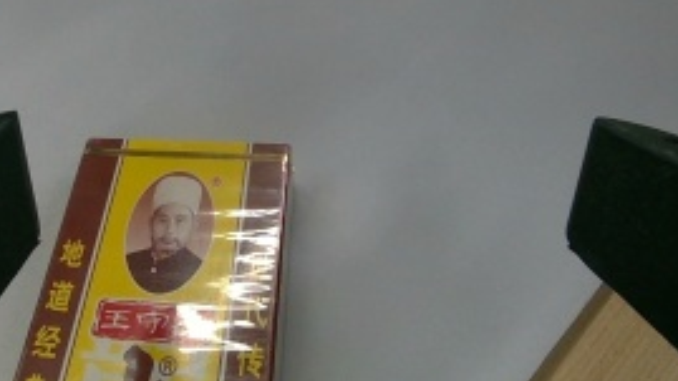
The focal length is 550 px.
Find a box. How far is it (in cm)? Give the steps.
Position in the image: (147, 369)
Opposite edges: (41, 289), (278, 305)
Size in pixels = √((278 - 41)² + (305 - 289)²) = 238 px
Physical size ≈ 5.7 cm
Depth = focal length × physical size / size in pixels = 550 × 5.7 / 238 = 13.2 cm
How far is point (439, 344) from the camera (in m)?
0.14
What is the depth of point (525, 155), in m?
0.17
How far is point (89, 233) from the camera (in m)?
0.14
